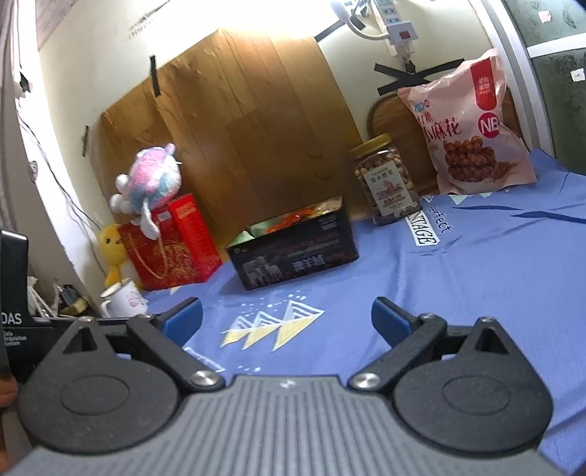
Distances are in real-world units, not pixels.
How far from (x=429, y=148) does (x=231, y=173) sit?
437 mm

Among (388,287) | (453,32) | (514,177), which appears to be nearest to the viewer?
(388,287)

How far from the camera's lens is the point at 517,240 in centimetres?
23.8

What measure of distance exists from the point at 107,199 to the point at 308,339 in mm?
775

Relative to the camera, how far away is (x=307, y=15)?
0.447 m

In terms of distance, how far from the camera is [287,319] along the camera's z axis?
332mm

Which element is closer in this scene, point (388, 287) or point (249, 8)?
point (388, 287)

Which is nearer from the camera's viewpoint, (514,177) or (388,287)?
(388,287)

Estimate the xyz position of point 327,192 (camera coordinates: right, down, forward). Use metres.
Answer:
(0.093, -0.093, 0.591)

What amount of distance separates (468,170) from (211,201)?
22.49 inches

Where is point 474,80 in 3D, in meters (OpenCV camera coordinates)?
(0.313, -0.257, 0.315)

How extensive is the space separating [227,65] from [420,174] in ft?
1.578

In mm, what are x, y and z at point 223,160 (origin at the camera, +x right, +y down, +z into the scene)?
(-143, -172, 609)

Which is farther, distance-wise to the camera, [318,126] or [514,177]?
[318,126]

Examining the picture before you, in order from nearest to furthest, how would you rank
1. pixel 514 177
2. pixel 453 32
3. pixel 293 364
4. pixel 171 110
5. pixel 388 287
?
pixel 293 364 → pixel 388 287 → pixel 514 177 → pixel 453 32 → pixel 171 110

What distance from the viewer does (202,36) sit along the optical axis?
50.0 cm

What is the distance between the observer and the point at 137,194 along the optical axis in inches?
20.65

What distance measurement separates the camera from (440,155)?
1.422 ft

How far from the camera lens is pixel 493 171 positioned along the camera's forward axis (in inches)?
13.74

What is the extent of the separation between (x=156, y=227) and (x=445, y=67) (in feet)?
2.352

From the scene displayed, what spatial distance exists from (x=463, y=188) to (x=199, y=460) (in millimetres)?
529

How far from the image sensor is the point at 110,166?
2.213ft

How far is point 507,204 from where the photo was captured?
0.302 metres
